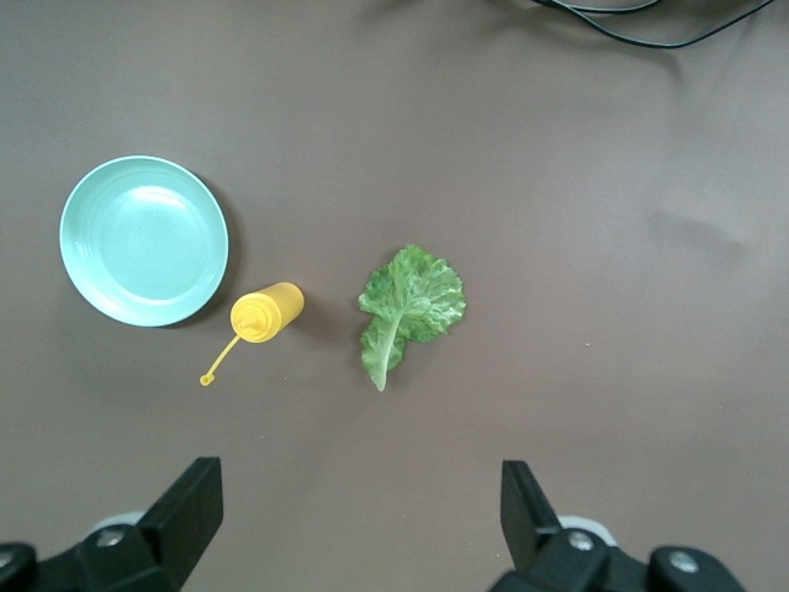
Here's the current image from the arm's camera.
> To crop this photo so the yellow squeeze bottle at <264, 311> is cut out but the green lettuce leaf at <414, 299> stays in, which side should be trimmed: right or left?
left
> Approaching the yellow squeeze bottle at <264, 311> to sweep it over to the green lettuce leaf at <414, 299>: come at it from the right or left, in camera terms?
left
